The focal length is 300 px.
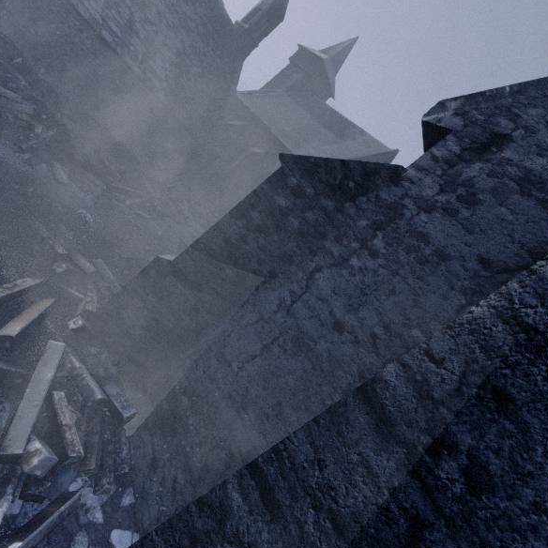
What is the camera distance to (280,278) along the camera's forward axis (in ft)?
15.3

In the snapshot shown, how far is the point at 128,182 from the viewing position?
11179 mm

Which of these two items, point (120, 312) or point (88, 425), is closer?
point (88, 425)

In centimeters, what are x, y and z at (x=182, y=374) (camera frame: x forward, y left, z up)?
(486, 146, -161)

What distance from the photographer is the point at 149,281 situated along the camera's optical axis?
4.93 metres

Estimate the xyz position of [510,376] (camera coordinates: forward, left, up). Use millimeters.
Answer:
(1077, -846, -366)

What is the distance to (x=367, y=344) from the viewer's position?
3741 mm

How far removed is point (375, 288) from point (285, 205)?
5.94 ft

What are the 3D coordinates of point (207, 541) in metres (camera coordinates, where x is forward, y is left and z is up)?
(1.35, 0.29, -1.18)

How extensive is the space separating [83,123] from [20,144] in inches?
168

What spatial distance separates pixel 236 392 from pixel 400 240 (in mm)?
3093

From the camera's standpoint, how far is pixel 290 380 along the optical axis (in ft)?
13.2

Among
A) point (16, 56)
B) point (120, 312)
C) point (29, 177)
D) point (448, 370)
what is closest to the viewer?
point (448, 370)

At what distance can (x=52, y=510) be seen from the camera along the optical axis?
3.42 m

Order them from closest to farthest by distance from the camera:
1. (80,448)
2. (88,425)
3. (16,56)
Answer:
1. (80,448)
2. (88,425)
3. (16,56)

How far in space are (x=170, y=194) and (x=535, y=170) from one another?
13.7 metres

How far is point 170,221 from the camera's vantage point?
13.3m

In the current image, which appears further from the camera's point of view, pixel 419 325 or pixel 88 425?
pixel 88 425

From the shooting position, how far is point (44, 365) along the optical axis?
4.11m

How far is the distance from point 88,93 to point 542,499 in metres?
18.1

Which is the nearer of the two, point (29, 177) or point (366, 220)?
point (366, 220)

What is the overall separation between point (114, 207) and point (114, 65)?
9.00 metres

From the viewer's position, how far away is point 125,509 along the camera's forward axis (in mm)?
4318
